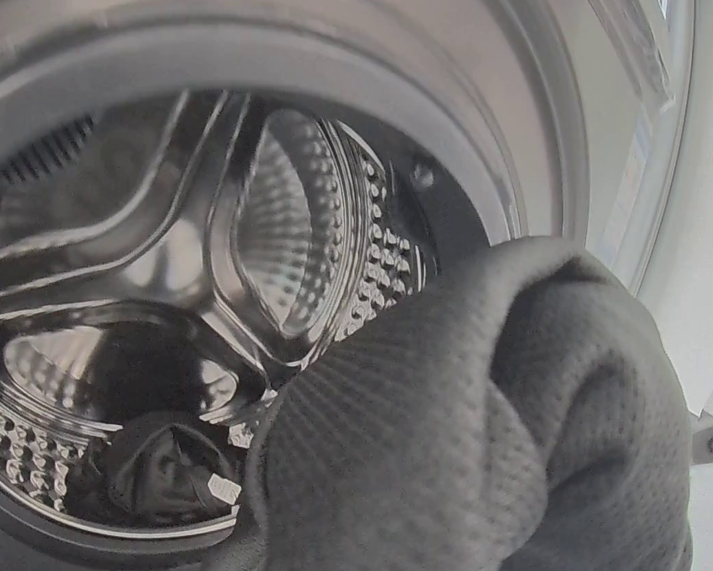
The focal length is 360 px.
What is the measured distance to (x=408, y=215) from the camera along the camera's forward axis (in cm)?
20.0

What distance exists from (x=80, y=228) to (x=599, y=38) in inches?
16.55

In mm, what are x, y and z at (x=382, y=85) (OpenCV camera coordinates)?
(8, -60, 100)

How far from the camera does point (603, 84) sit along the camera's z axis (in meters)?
0.17

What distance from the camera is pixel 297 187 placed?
432 mm

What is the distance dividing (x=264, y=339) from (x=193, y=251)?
0.507 ft

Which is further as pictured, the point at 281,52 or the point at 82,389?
the point at 82,389

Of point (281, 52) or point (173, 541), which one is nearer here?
point (281, 52)

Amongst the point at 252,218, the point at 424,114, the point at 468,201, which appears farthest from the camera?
the point at 252,218

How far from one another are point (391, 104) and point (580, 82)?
0.411ft

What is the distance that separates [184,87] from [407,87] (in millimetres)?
66

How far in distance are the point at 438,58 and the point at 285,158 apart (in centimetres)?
32.1

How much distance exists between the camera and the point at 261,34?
77 millimetres

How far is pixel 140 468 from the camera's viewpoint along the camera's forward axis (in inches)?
10.15

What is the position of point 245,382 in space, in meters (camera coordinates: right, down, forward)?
(-0.151, 0.131, 0.461)

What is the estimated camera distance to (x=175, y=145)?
12.47 inches

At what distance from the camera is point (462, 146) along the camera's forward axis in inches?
5.03

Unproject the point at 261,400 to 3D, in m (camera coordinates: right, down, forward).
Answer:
(-0.135, 0.162, 0.480)

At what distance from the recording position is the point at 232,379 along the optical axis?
449 millimetres

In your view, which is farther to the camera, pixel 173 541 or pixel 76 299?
pixel 76 299

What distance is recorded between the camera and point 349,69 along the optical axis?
93 millimetres

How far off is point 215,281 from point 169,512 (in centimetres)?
24.6

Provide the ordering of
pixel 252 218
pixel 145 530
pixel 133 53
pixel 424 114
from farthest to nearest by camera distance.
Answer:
1. pixel 252 218
2. pixel 145 530
3. pixel 424 114
4. pixel 133 53
